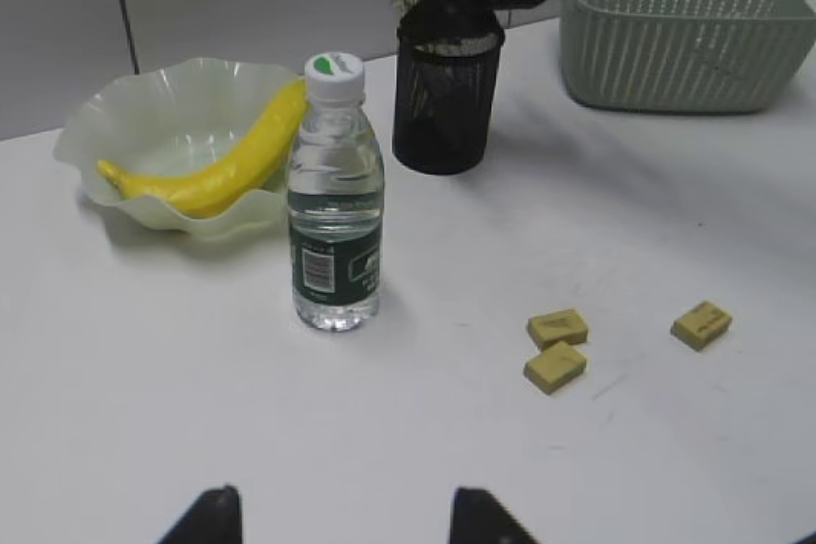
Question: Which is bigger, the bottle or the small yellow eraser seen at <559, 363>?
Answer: The bottle.

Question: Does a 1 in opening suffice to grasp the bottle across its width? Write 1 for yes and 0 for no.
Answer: 0

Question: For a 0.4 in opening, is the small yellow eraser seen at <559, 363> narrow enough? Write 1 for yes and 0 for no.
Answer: 0

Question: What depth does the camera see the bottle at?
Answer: About 16.4 in.

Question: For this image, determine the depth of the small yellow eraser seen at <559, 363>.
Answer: About 18.0 in.

